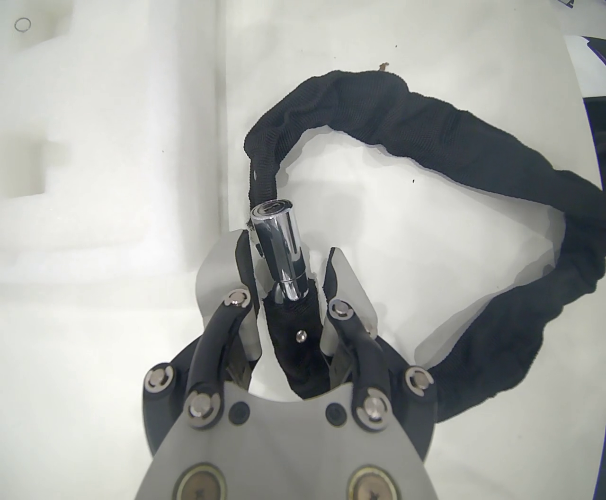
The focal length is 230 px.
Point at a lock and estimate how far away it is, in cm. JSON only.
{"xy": [277, 247], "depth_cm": 9.6}
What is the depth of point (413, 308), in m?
0.131
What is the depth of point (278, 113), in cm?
11.0
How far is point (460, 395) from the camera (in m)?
0.108
